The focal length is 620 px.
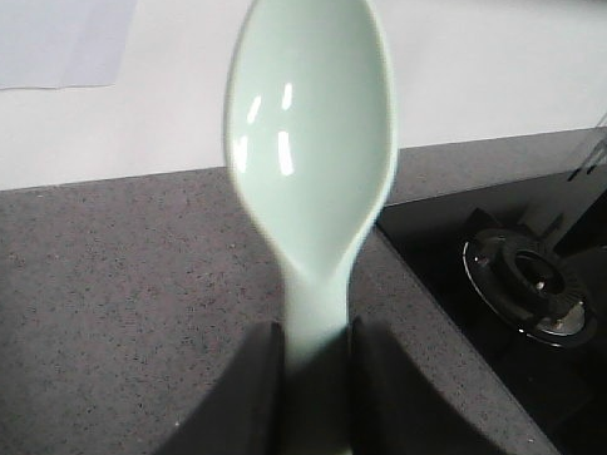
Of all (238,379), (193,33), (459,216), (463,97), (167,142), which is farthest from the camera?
(463,97)

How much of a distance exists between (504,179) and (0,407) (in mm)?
755

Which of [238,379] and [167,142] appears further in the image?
[167,142]

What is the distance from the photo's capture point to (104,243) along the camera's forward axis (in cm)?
56.1

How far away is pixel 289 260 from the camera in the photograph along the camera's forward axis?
0.123 m

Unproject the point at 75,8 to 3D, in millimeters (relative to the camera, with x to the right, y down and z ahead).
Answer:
(-169, -164, 463)

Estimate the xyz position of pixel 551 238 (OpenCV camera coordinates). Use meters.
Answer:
(0.346, 0.015, 0.865)

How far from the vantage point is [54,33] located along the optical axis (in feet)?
1.533

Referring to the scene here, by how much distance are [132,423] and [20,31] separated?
0.294 m

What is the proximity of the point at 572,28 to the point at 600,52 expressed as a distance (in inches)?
5.67

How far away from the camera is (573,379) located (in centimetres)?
67.4

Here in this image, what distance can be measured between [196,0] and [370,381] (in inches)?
19.38

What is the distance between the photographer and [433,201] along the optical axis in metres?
0.816

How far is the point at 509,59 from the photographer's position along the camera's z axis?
0.886m

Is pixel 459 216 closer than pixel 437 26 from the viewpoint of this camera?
No

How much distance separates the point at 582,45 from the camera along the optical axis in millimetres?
976

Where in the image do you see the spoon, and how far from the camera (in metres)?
[307, 158], 0.139 metres

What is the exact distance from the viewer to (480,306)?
2.279ft
